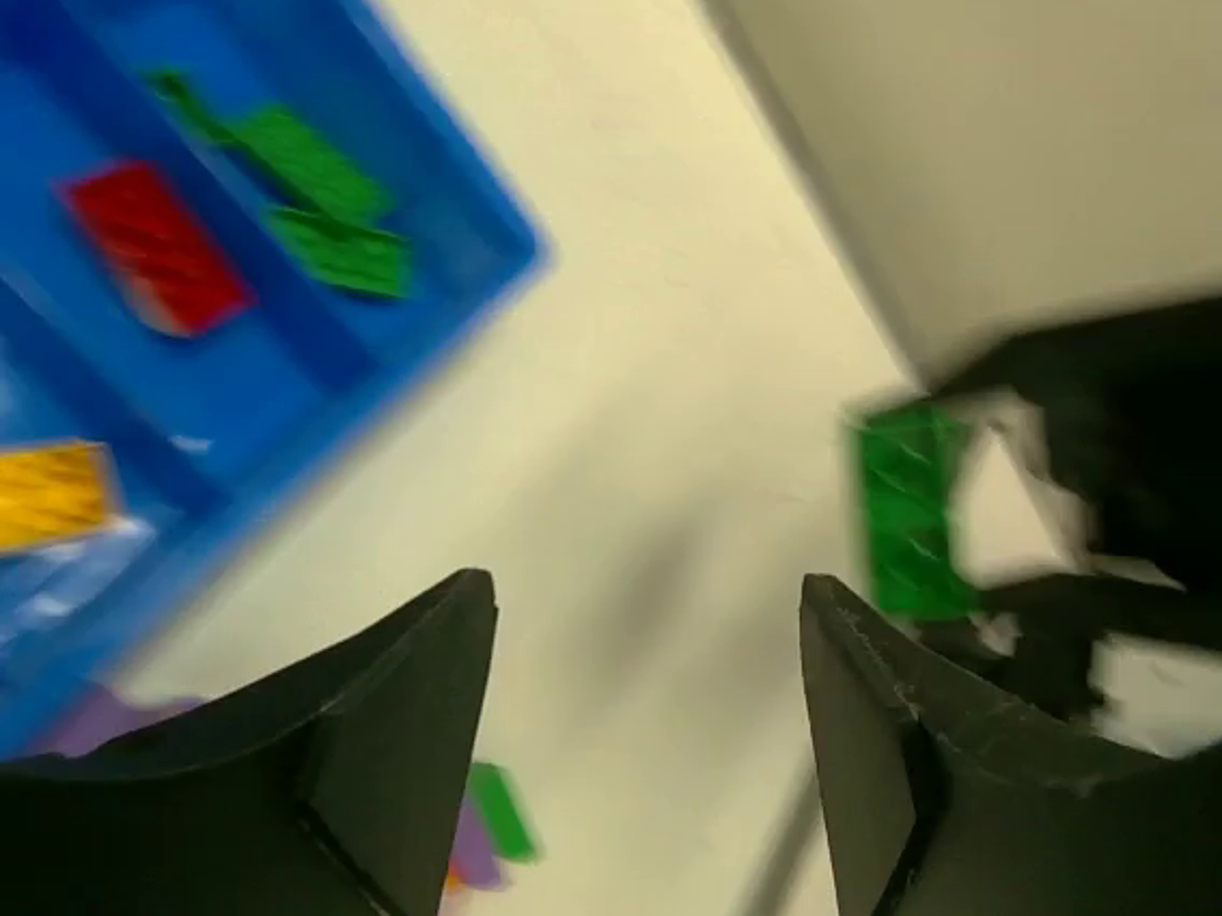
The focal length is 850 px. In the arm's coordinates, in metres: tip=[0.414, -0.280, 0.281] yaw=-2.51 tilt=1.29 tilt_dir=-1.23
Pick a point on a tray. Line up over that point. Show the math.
Tray: pixel (464, 251)
Going straight down, the gripper lands at: (190, 669)
Offset right in the image ≈ 0.076 m
Offset up in the image ≈ 0.199 m
Image right, in the arm's axes = (cos(yaw), sin(yaw)) = (cos(-2.51), sin(-2.51)) = (-0.807, -0.590)
Image up, in the arm's axes = (-sin(yaw), cos(yaw)) = (0.590, -0.807)
Move = offset right × image right + offset up × image up = 0.076 × (-0.807, -0.590) + 0.199 × (0.590, -0.807) = (0.056, -0.205) m
Target = tip + move = (0.414, -0.280) + (0.056, -0.205) = (0.470, -0.485) m
Length of the move = √(0.056² + (-0.205)²) = 0.213 m
Lined up before moving (within 0.02 m)? 0.213 ≥ 0.02, so no
